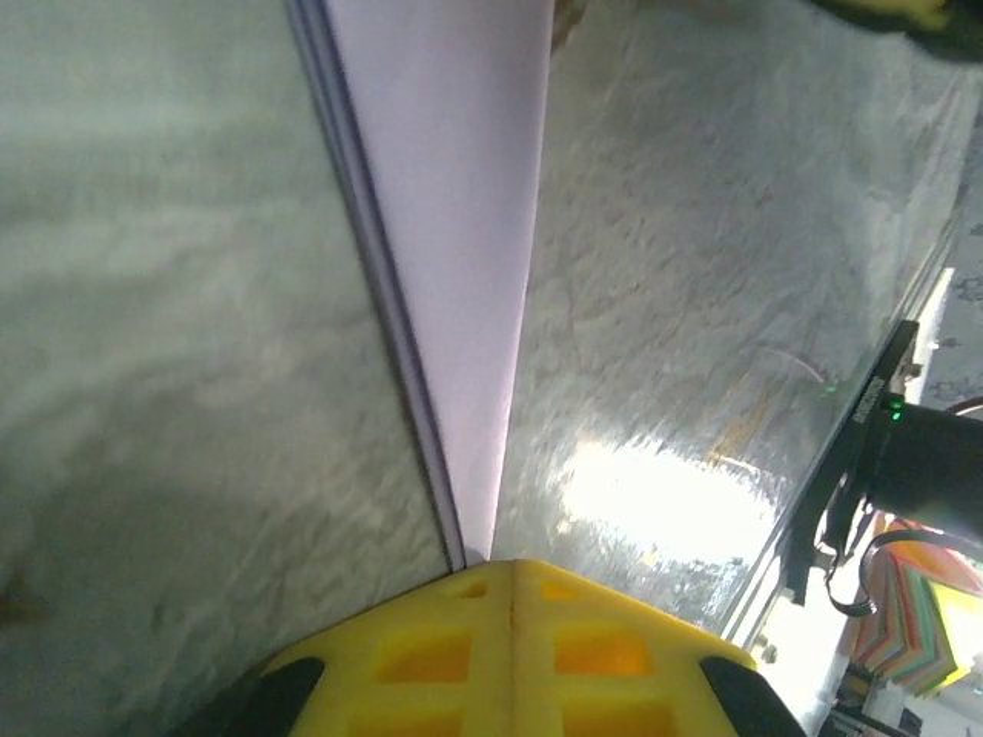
**Question:** Give me the in-plane correction for aiming the gripper at the folded paper @ <453, 231>. I need it in m. Round it.
**Answer:** 0.01 m left, 0.06 m up.

**Question:** Estimate the distance from the camera to the folded paper @ <453, 231>. I need it in m. Round it.
**Answer:** 0.07 m.

